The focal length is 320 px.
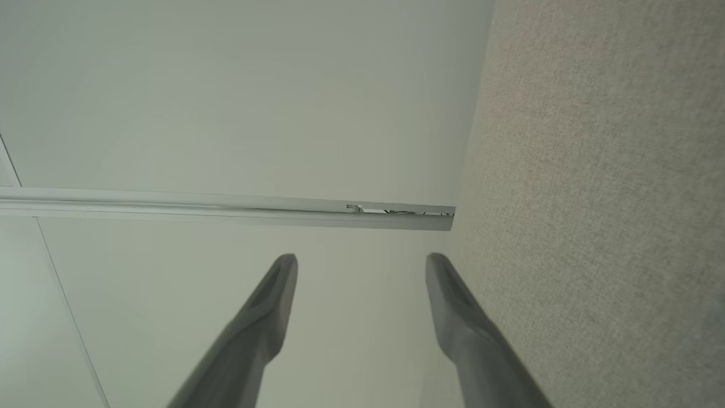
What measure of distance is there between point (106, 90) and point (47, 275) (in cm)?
52.7

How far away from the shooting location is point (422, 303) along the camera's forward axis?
87.0 centimetres

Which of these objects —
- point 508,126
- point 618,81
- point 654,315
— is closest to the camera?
point 654,315

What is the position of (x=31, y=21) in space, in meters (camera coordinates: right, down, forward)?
(-0.625, -0.347, 0.584)

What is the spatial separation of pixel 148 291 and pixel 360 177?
2.073 feet

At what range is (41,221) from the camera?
72.1 centimetres

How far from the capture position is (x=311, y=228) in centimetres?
77.8

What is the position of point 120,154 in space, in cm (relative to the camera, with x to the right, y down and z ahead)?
(-52.7, -10.7, 68.4)

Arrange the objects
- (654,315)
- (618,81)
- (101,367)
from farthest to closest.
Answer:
(101,367) → (618,81) → (654,315)

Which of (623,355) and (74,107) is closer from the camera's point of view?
(623,355)

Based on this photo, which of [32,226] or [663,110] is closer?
[663,110]

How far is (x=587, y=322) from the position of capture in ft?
0.546

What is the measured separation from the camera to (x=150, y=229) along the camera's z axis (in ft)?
2.452

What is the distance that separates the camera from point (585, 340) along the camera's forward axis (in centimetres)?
16.6

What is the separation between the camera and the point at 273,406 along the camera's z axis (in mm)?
976

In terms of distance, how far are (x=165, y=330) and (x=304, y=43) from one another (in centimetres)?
82.2

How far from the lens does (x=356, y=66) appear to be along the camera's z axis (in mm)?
654

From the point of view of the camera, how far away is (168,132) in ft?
2.212

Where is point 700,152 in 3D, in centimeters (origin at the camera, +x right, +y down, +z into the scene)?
(13.0, -2.0, 12.1)

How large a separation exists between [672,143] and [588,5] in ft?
0.367

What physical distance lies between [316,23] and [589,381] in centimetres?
66.8

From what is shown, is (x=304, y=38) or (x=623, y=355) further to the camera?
(x=304, y=38)

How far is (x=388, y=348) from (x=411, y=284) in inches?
9.20
